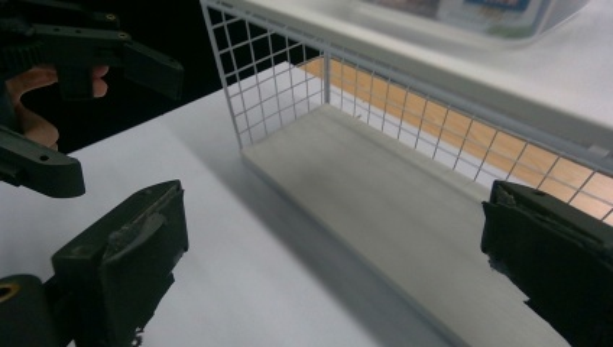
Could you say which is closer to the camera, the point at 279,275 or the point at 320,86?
the point at 279,275

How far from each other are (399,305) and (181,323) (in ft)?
0.612

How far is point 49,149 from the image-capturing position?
132mm

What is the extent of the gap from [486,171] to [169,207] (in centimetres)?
37.0

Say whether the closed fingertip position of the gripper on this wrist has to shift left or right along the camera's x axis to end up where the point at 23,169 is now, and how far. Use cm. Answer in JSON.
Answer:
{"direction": "left", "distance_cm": 12.3}

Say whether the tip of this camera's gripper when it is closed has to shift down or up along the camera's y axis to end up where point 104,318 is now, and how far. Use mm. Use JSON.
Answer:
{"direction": "down", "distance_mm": 19}

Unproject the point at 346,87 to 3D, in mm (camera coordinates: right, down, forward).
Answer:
(67, -143, 523)

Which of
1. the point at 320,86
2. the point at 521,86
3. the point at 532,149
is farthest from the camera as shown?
the point at 320,86

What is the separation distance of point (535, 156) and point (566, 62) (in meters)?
0.309

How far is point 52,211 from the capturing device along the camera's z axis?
363 mm

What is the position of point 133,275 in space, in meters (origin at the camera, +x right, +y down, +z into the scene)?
(-0.034, 0.020, 0.061)

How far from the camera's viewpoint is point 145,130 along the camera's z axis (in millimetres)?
468

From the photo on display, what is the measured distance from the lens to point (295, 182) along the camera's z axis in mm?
355

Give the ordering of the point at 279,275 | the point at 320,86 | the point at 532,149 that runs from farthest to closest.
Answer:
the point at 320,86 → the point at 532,149 → the point at 279,275

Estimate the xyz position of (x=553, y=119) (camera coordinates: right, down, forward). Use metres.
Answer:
(0.090, -0.020, 0.113)

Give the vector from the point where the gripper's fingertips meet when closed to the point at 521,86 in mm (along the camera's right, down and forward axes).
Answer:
(76, -41, 11)

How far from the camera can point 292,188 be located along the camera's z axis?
0.348 m

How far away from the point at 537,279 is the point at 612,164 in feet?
0.216

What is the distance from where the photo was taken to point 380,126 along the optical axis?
0.444 metres

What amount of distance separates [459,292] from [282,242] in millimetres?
164

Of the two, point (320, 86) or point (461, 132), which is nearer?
point (461, 132)

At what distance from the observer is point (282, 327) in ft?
0.854

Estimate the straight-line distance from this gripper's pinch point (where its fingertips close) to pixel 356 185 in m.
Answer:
0.237

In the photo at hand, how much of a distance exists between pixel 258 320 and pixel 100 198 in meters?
0.252

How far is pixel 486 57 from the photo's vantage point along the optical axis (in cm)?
14.3

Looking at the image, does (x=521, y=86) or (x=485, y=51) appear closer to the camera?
(x=521, y=86)

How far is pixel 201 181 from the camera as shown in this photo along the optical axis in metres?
0.387
